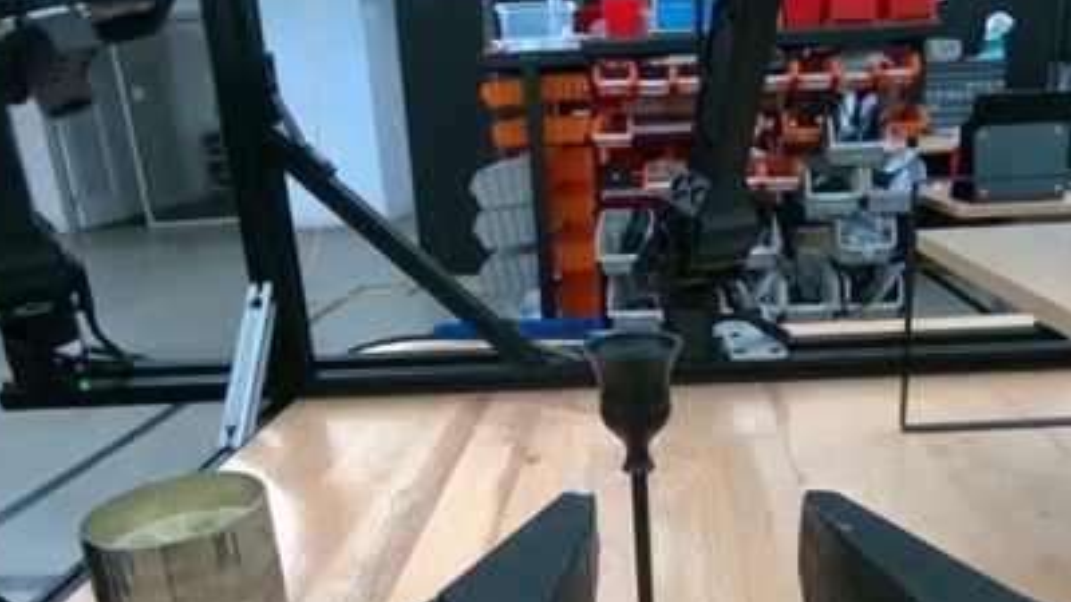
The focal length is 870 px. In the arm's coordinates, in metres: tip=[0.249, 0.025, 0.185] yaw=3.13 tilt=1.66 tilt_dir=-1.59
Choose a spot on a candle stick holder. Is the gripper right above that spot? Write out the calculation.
Candle stick holder: pixel (646, 571)
Where the gripper would land: below the image
Gap right in the image ~ -0.007 m
Gap up in the image ~ 0.170 m
Image right, in the arm's axes = (cos(yaw), sin(yaw)) = (cos(3.13), sin(3.13)) = (-1.000, 0.012)
Image up, in the arm's axes = (-sin(yaw), cos(yaw)) = (-0.012, -1.000)
Move = gap right * image right + gap up * image up = -0.007 * (-1.000, 0.012) + 0.170 * (-0.012, -1.000) = (0.005, -0.170) m
Target = tip + move = (0.249, 0.025) + (0.005, -0.170) = (0.254, -0.145) m
Length of the move = sqrt(0.005**2 + (-0.170)**2) = 0.170 m
Lined up (within 0.02 m)? 0.170 >= 0.02, so no
